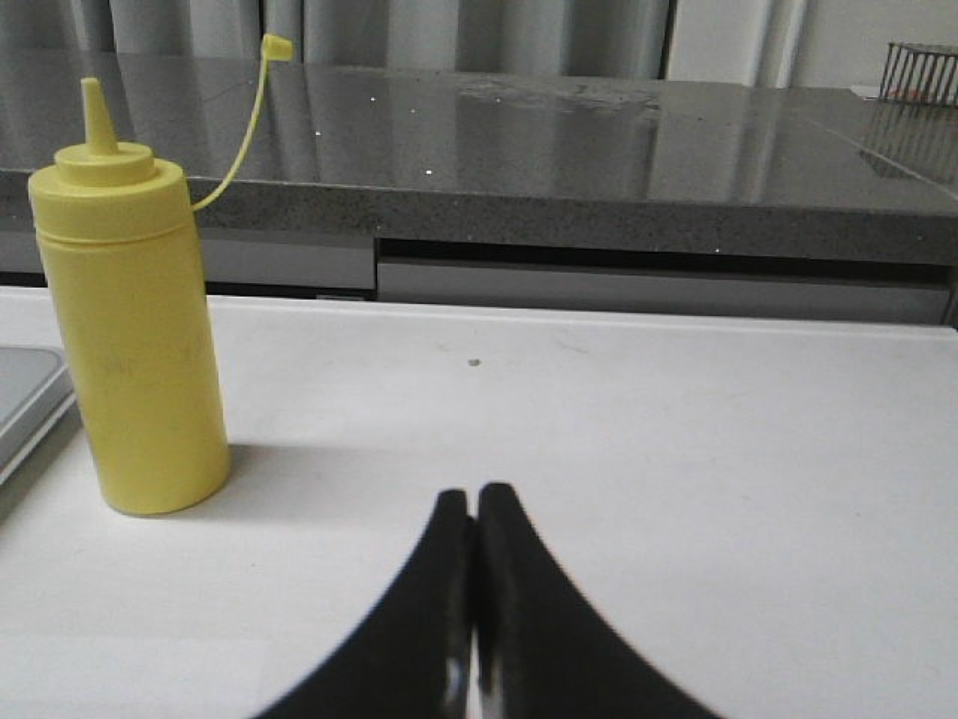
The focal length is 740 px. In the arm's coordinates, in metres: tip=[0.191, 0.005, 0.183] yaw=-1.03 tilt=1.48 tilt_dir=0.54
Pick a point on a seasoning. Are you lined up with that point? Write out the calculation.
Seasoning: pixel (132, 322)
Going straight down, the gripper lands: below the image
Offset right in the image ~ -0.147 m
Offset up in the image ~ 0.191 m
Image right, in the arm's axes = (cos(yaw), sin(yaw)) = (cos(-1.03), sin(-1.03)) = (0.515, -0.857)
Image up, in the arm's axes = (-sin(yaw), cos(yaw)) = (0.857, 0.515)
Move = offset right * image right + offset up * image up = -0.147 * (0.515, -0.857) + 0.191 * (0.857, 0.515) = (0.088, 0.224) m
Target = tip + move = (0.191, 0.005) + (0.088, 0.224) = (0.279, 0.229) m
Length of the move = sqrt(0.088**2 + 0.224**2) = 0.241 m
Lined up (within 0.02 m)? 0.241 >= 0.02, so no
